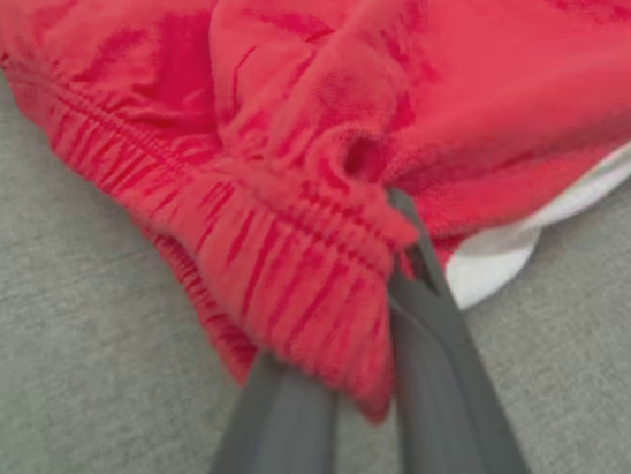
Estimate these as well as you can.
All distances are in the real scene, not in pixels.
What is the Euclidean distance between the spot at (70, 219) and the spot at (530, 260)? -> Around 139 mm.
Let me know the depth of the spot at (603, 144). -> Around 187 mm.
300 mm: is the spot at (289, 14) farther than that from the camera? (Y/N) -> N.
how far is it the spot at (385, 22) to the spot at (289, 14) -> Around 33 mm.
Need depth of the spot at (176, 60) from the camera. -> Around 182 mm.
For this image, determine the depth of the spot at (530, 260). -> Around 176 mm.
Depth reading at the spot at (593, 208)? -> Around 191 mm.
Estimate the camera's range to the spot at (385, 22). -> Around 187 mm.
